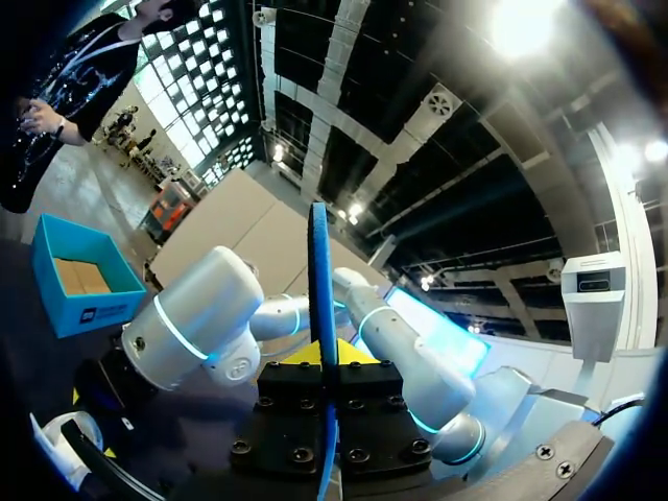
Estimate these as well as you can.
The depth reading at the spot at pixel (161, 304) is 0.18m.
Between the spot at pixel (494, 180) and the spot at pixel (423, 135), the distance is 2.17m.
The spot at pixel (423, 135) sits 4.73m from the camera.
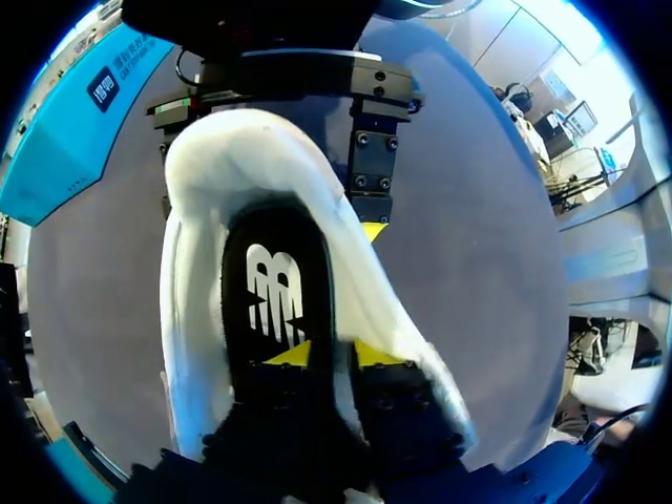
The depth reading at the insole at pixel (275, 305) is 0.11m.
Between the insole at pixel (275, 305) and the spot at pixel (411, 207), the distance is 0.14m.
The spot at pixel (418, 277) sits 0.17m from the camera.
